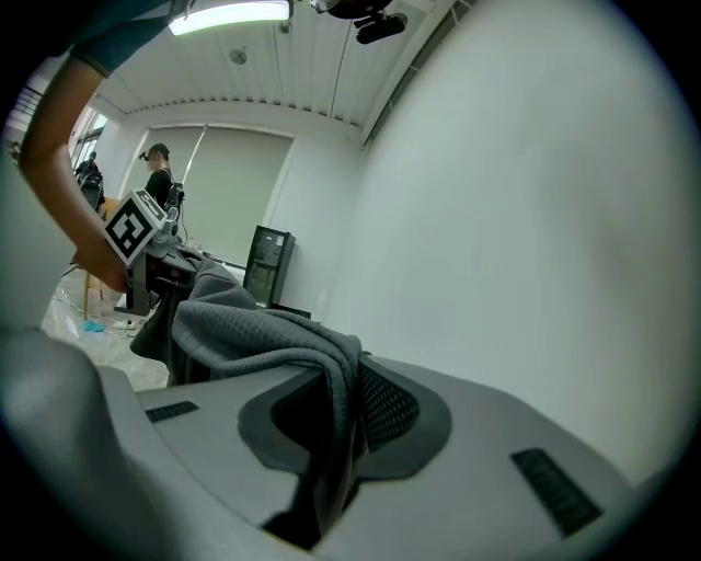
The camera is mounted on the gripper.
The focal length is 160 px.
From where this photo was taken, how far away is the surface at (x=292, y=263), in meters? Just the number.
2.12
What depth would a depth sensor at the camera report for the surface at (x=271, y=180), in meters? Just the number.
2.01
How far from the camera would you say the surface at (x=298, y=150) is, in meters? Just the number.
1.89
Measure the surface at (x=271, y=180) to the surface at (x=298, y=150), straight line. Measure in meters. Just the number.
0.56
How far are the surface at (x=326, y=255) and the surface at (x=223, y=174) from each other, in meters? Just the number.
2.02
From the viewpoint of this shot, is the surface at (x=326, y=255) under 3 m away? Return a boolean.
true
